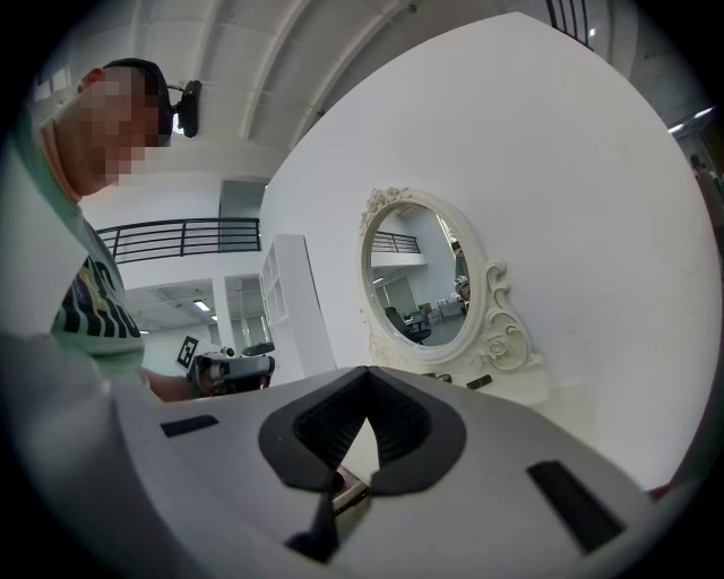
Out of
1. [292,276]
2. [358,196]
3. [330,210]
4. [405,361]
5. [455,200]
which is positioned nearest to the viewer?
[455,200]

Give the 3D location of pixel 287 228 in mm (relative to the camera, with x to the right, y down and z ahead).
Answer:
(-824, -600, 1674)

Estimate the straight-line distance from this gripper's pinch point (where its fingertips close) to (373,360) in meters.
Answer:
0.76

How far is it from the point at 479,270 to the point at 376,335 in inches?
20.69

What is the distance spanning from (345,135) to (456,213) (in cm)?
83.5

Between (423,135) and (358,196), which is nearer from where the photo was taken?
(423,135)

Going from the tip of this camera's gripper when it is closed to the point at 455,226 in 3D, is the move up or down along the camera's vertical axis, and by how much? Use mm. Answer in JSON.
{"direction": "up", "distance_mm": 228}

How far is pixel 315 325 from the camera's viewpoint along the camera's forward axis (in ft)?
3.99

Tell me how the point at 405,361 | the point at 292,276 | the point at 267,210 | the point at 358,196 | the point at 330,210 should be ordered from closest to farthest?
the point at 405,361, the point at 358,196, the point at 330,210, the point at 292,276, the point at 267,210

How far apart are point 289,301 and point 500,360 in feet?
3.94

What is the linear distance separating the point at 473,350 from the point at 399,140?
795 millimetres

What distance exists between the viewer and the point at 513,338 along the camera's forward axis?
36.4 centimetres

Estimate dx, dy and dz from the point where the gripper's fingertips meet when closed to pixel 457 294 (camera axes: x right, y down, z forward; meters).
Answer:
(0.302, -0.024, 0.403)

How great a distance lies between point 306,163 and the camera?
4.052ft

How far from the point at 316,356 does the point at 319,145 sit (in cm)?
156.1

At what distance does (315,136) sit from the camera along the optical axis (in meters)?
1.09

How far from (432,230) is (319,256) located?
0.83 m

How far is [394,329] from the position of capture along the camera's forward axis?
0.73 metres

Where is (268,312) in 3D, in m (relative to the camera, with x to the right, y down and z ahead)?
(-1.032, 0.291, 1.666)

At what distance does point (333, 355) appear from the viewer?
47.97 inches

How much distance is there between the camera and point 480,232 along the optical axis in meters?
0.41

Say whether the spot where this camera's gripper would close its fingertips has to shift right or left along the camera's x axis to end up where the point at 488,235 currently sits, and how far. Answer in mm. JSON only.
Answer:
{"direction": "right", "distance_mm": 339}

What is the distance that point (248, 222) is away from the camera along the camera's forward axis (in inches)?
123.53

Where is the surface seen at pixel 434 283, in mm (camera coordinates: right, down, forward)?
(244, -8, 576)

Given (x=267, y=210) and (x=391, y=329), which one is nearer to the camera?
(x=391, y=329)

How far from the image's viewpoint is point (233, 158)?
3.12m

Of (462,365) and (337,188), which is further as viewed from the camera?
(337,188)
